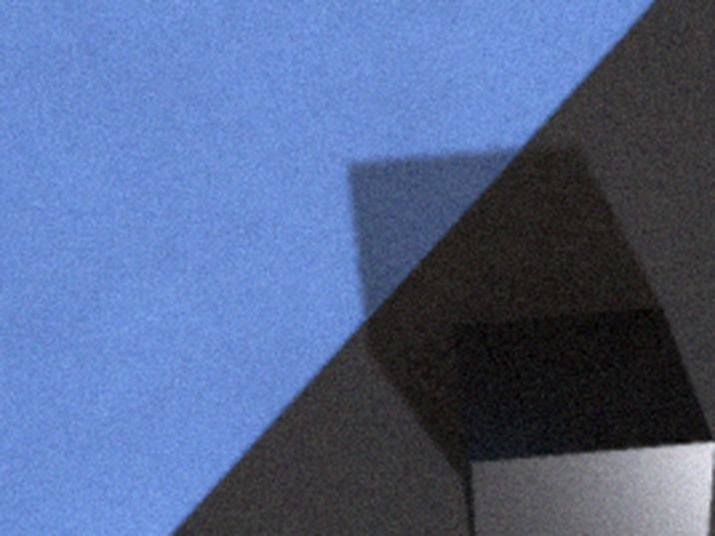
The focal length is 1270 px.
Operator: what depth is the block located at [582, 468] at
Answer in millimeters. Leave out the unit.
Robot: 138
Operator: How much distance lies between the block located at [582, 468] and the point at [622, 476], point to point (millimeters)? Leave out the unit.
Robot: 5
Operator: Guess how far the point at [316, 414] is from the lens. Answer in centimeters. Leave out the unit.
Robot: 16.7
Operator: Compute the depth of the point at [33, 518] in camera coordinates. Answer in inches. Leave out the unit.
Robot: 6.9
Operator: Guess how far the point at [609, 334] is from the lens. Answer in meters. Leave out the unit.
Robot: 0.154
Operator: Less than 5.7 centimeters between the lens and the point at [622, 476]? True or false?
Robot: false
